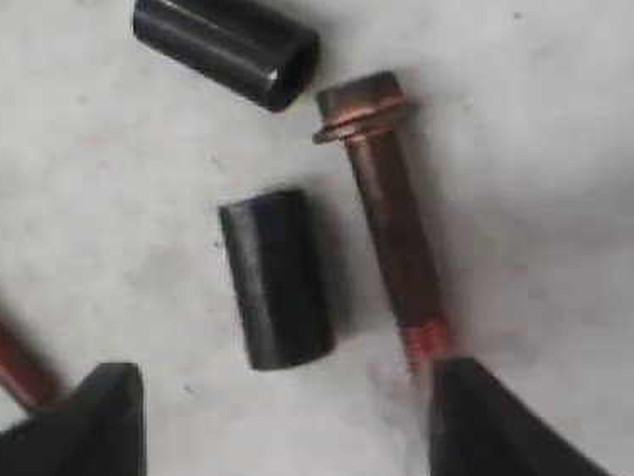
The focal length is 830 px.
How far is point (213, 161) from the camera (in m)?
0.178
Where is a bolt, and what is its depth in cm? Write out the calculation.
Pixel: (361, 110)
Edge pixels: (346, 83), (448, 324)
Size in the image = √((448 − 346)² + (324 − 83)²) = 262 px
Actual size ≈ 5.0 cm
Depth = focal length × actual size ÷ size in the image = 830 × 5.0 ÷ 262 = 15.8 cm
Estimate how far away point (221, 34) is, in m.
0.157
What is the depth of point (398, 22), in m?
0.160
